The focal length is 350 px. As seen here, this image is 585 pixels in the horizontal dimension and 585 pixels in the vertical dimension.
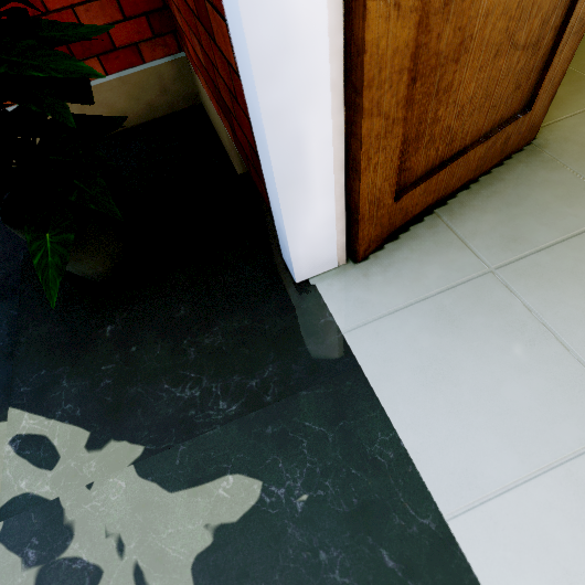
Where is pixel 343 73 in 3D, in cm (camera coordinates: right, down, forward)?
(11, -45, 74)

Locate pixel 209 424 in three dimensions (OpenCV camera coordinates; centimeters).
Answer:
(-22, 35, 94)

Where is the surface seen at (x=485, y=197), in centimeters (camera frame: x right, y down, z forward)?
(69, -34, 127)

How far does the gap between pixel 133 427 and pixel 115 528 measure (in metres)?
0.23

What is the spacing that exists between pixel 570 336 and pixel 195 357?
1.04 metres

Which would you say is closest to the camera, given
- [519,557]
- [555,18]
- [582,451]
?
[519,557]

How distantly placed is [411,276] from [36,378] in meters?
1.22

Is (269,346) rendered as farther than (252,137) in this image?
No

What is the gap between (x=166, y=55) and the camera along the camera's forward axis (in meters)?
2.35

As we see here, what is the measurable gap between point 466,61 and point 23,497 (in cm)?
157

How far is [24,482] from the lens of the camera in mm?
917

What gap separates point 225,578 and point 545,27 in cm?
162

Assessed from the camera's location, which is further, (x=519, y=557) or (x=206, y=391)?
(x=206, y=391)

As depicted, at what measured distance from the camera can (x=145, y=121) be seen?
260 cm

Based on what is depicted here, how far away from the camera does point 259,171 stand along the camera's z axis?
4.11ft

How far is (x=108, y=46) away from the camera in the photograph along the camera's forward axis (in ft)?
7.24

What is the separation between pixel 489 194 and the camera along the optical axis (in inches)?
50.3

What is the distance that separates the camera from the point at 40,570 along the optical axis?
0.80 m

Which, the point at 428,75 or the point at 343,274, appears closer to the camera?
the point at 428,75

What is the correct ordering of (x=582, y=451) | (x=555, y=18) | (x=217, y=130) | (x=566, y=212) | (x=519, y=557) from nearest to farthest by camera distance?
(x=519, y=557)
(x=582, y=451)
(x=555, y=18)
(x=566, y=212)
(x=217, y=130)

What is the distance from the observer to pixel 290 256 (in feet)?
3.47

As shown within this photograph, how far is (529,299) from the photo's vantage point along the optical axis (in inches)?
40.4

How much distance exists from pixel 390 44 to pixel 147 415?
1054mm
